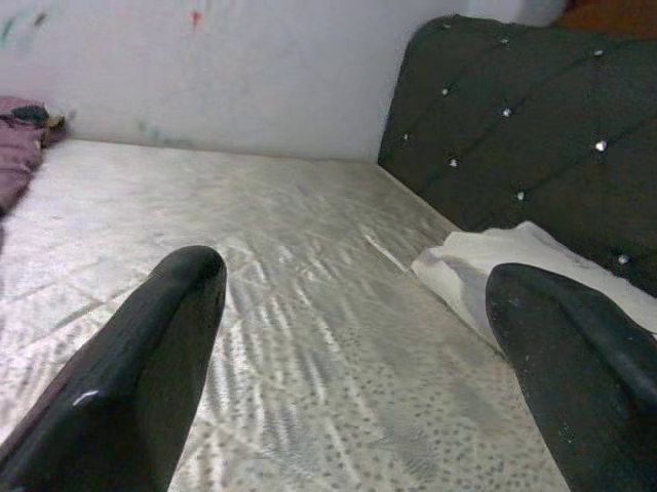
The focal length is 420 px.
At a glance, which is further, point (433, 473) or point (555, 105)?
point (555, 105)

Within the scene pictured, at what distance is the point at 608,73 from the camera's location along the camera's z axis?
2.931ft

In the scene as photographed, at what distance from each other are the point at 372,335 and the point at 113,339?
0.695 meters

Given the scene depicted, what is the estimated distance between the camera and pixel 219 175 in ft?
4.007

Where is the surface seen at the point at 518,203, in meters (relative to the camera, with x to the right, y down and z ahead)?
(0.475, -0.103, 1.060)

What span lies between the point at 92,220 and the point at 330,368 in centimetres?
59.3

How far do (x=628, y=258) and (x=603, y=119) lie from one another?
29.9 cm

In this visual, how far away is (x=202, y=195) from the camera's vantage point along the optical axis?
1.085 m

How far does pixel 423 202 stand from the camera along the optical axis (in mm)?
1378

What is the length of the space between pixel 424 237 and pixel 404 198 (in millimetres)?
267

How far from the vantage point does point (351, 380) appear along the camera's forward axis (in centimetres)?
63.2

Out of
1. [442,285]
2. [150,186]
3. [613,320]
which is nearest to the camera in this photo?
[613,320]

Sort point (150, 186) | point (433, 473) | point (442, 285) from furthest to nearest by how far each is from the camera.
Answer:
point (150, 186) → point (442, 285) → point (433, 473)

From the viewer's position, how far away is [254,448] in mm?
500

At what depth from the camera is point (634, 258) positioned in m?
0.831

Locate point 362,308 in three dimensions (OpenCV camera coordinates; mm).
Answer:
(58, 123, 803)

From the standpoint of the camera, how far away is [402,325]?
2.582 ft

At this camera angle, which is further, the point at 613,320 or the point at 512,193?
the point at 512,193

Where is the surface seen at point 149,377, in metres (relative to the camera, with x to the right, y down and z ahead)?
(-0.028, 0.021, 0.064)

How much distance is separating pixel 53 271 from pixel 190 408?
759 mm

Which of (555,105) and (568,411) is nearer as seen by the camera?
(568,411)

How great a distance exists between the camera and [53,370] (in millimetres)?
535

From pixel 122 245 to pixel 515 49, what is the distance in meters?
1.065
